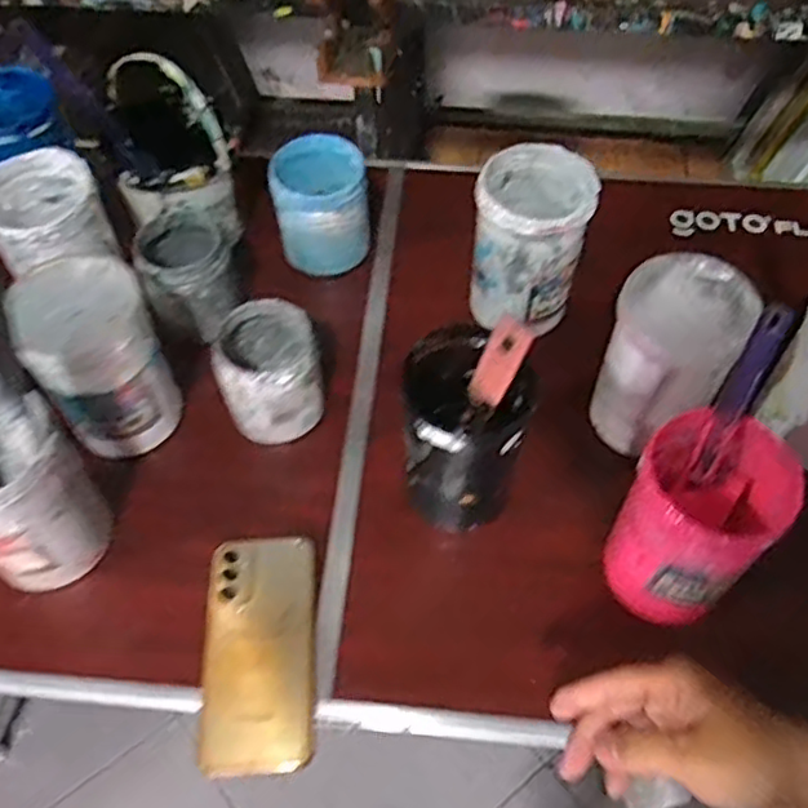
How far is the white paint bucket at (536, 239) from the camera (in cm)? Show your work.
Opposite edges: (565, 147), (537, 335)
Physical size parallel to the image plane ≈ 16.8 cm
Size in the image = sqrt((565 - 537)^2 + (335 - 147)^2) = 190 px
Focal length ≈ 770 px
Depth = focal length * physical size / size in the image = 770 * 16.8 / 190 = 68.1 cm
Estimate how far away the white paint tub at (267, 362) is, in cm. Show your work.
Opposite edges: (267, 298), (267, 445)
Physical size parallel to the image plane ≈ 12.4 cm
Size in the image = 445 - 298 = 147 px
Depth = focal length * physical size / size in the image = 770 * 12.4 / 147 = 65.0 cm
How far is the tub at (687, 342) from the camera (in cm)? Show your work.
Opposite edges: (718, 257), (619, 454)
Physical size parallel to the image plane ≈ 17.3 cm
Size in the image = sqrt((718 - 619)^2 + (454 - 257)^2) = 220 px
Depth = focal length * physical size / size in the image = 770 * 17.3 / 220 = 60.5 cm
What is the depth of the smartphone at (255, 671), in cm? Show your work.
Opposite edges: (263, 538), (254, 776)
Physical size parallel to the image plane ≈ 17.4 cm
Size in the image = sqrt((263 - 254)^2 + (776 - 538)^2) = 238 px
Depth = focal length * physical size / size in the image = 770 * 17.4 / 238 = 56.3 cm
